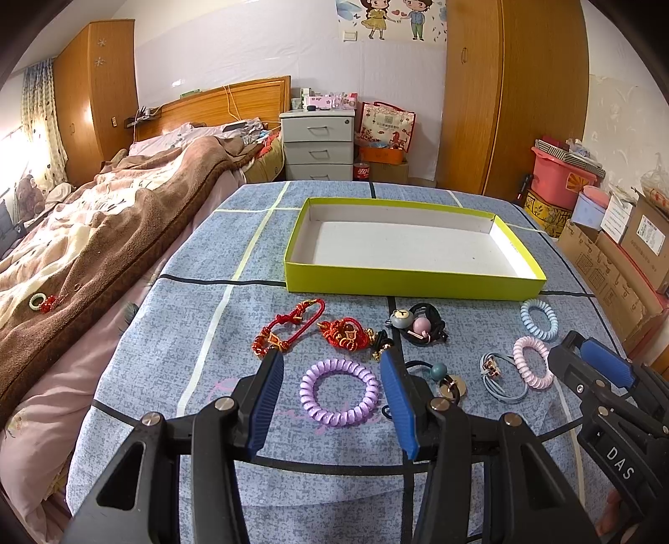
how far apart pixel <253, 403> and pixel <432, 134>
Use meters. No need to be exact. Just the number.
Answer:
1.94
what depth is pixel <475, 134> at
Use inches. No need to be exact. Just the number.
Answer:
36
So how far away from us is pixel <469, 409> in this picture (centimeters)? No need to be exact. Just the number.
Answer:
15
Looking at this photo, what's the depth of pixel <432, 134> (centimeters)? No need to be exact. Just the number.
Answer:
148
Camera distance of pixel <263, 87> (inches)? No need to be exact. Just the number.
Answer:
51
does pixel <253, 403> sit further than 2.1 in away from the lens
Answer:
yes
